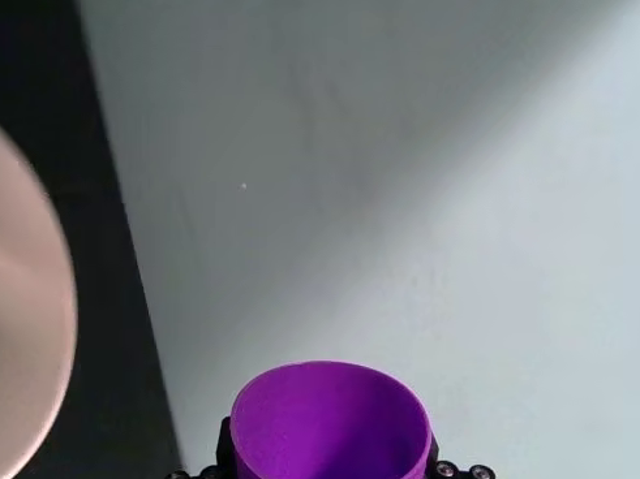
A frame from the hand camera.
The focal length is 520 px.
Question: Depth of the spot at <241, 277> from the viewer?
(A) 74.5 centimeters (B) 316.4 centimeters (C) 153.5 centimeters (D) 652.2 centimeters
Answer: A

Question: Depth of the spot at <429, 405> from the viewer?
(A) 321.2 centimeters (B) 73.8 centimeters (C) 670.2 centimeters (D) 153.9 centimeters
Answer: B

Question: Depth of the spot at <146, 318> from the viewer?
(A) 60.7 centimeters (B) 42.9 centimeters
Answer: B

Question: Depth of the spot at <276, 267> from the viewer?
(A) 39.9 centimeters (B) 136.7 centimeters (C) 21.5 centimeters (D) 73.8 centimeters
Answer: D

Question: Depth of the spot at <60, 195> from the viewer?
(A) 19.6 centimeters (B) 11.1 centimeters (C) 61.1 centimeters (D) 34.6 centimeters
Answer: D

Question: Depth of the spot at <370, 457> from the viewer?
(A) 5.6 centimeters (B) 16.3 centimeters (C) 9.6 centimeters
Answer: B

